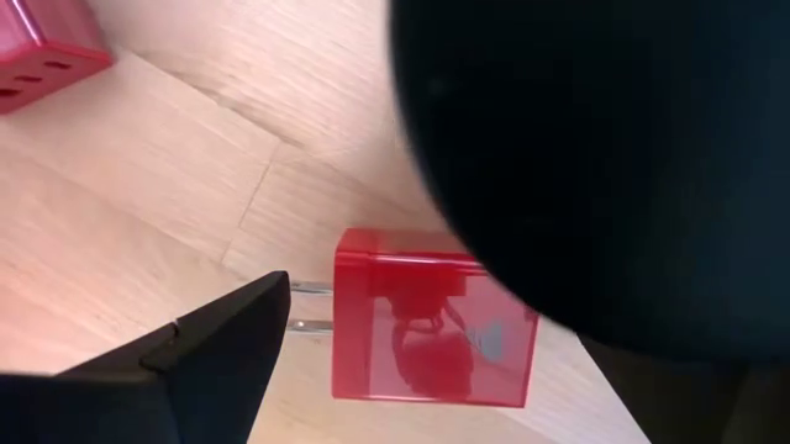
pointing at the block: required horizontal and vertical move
Right: 0 mm and down: 13 mm
